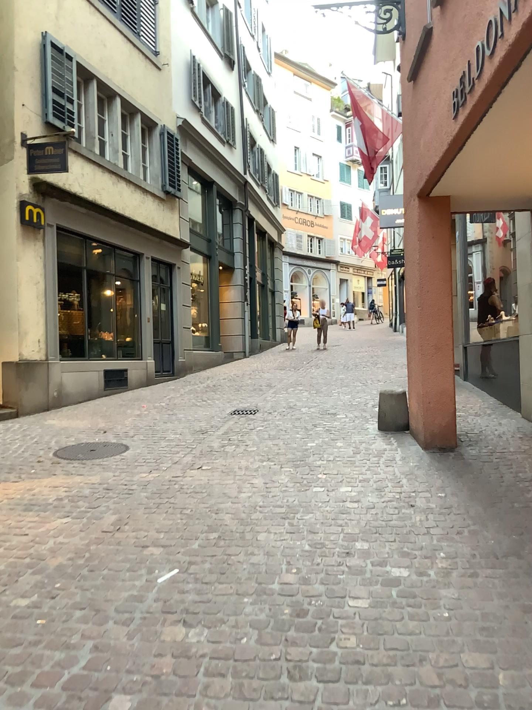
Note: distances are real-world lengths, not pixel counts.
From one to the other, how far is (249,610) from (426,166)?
11.3 ft

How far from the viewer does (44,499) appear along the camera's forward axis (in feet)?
14.4

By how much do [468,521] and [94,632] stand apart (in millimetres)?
2144

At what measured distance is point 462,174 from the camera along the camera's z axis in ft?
14.8

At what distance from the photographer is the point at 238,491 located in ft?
14.1

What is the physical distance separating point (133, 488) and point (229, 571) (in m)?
1.78

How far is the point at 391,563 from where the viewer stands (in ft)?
9.70

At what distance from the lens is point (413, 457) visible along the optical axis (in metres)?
4.89

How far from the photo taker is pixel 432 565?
2900mm

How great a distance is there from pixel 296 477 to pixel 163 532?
134cm

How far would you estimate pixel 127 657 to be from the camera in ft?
7.43

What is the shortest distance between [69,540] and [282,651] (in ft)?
5.81

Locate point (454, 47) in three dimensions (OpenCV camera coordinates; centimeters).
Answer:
(115, -182, 359)

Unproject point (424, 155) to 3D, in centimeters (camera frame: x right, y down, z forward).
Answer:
(123, -148, 456)

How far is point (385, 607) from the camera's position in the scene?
253cm

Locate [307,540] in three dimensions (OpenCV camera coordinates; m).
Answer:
(0.24, 1.08, 3.29)

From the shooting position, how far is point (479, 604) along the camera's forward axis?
2.51 meters
